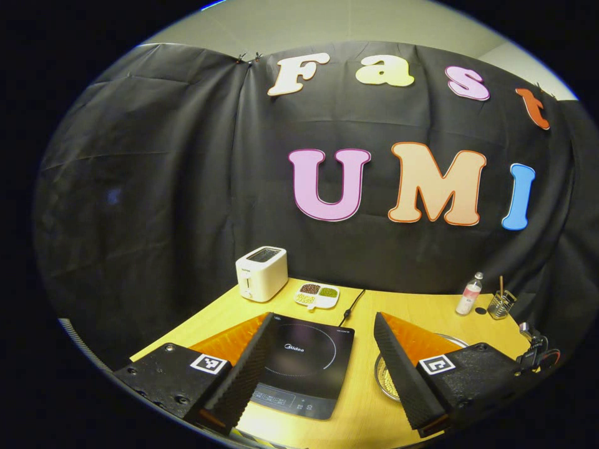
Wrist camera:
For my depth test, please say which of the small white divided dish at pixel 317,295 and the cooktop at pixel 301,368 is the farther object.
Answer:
The small white divided dish, I'd say.
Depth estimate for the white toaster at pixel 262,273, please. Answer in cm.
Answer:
Around 62.2 cm.
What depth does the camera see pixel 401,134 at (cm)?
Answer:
The depth is 51.6 cm.
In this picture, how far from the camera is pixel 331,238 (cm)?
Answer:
The depth is 72.1 cm.
